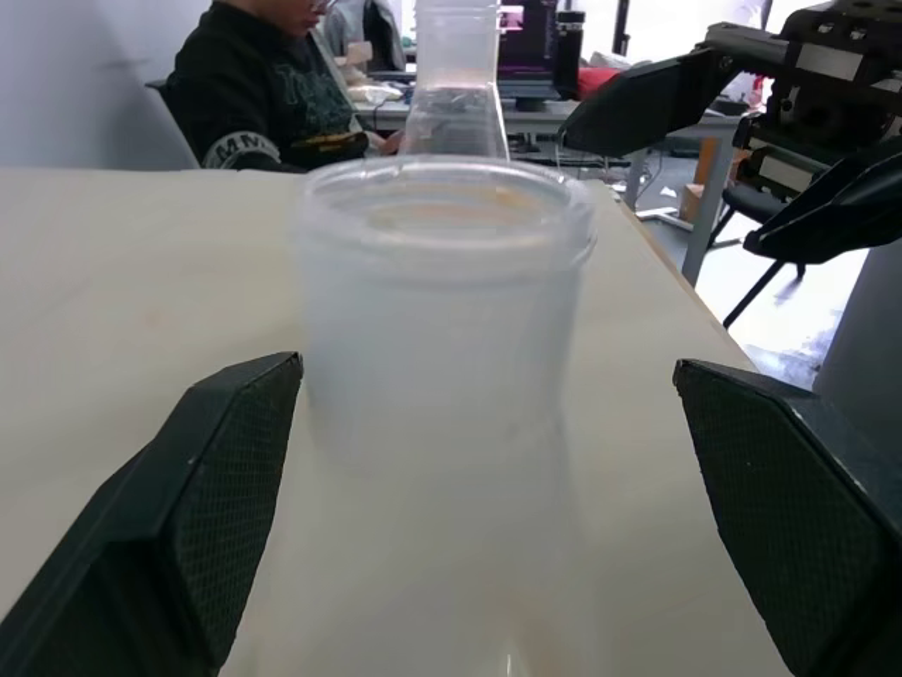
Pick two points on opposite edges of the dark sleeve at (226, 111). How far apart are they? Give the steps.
Physical size ~ 14.9 cm
Edges: (181, 127), (269, 96)
Size in pixels = sqrt((269 - 181)**2 + (127 - 96)**2) = 93 px
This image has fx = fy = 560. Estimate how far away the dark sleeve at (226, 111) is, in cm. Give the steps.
Distance from the camera = focal length * physical size / size in pixels = 560 * 14.9 / 93 = 89.7 cm
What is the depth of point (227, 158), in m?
0.848
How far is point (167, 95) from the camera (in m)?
0.871
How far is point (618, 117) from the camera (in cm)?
20.7
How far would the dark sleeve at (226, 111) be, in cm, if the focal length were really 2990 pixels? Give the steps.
Distance from the camera = focal length * physical size / size in pixels = 2990 * 14.9 / 93 = 479.0 cm
